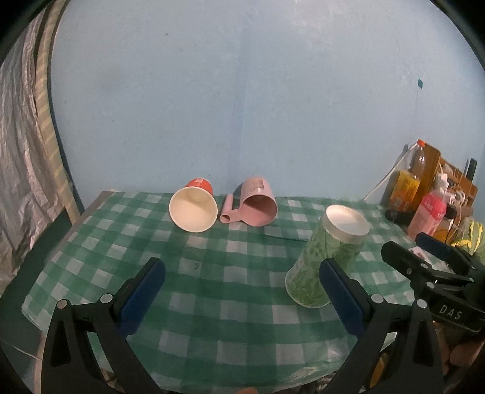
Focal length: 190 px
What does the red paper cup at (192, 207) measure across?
8.8 centimetres
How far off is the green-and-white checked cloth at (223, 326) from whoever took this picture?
19.6 centimetres
